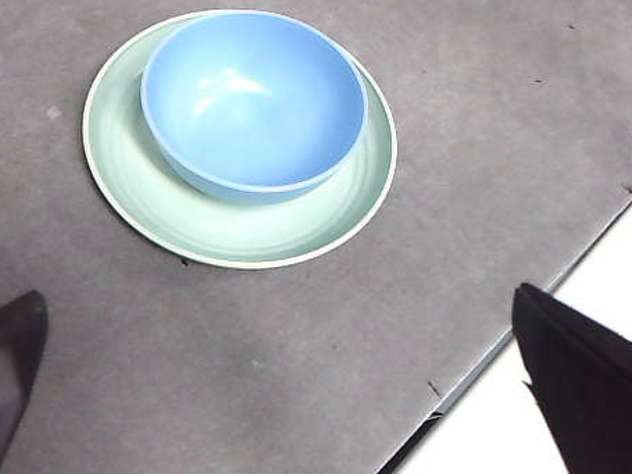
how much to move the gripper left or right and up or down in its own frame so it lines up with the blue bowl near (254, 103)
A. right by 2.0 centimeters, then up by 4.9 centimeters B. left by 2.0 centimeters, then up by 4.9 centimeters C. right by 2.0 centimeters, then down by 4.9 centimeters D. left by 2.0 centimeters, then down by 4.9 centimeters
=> D
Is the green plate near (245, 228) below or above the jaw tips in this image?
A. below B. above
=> B
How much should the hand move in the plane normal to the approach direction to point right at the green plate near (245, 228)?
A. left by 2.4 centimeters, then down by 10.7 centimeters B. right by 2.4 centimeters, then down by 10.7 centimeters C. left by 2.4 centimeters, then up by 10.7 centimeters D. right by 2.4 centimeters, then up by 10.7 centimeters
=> A
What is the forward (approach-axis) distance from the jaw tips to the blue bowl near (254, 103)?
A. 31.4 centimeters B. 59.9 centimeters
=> A
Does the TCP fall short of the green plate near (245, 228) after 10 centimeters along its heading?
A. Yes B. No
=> A
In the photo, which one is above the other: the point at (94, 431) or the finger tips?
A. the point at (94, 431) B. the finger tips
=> B
